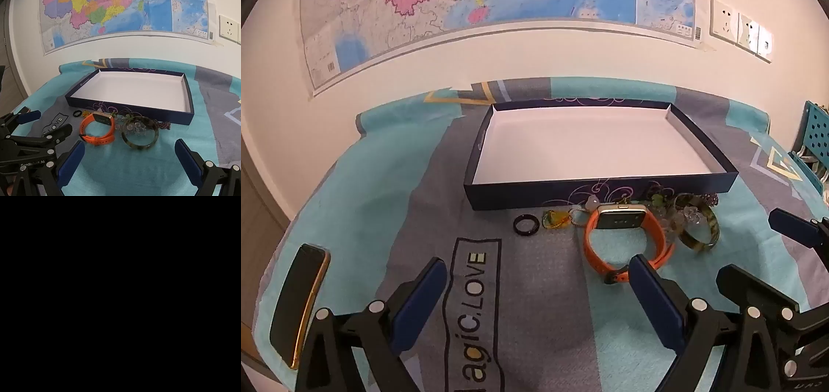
which nearer the orange-strapped watch at (x=99, y=127) vs the point at (x=80, y=89): The orange-strapped watch at (x=99, y=127).
the point at (x=53, y=150) depth value: 0.084 m.
the shallow dark blue box at (x=128, y=108) compared to the point at (x=197, y=44), nearer: The shallow dark blue box at (x=128, y=108).
more distant: the point at (x=151, y=62) or the point at (x=111, y=122): The point at (x=151, y=62).
the point at (x=140, y=96) depth: 0.268 m.
the point at (x=163, y=64) range from camera: 0.369 m.
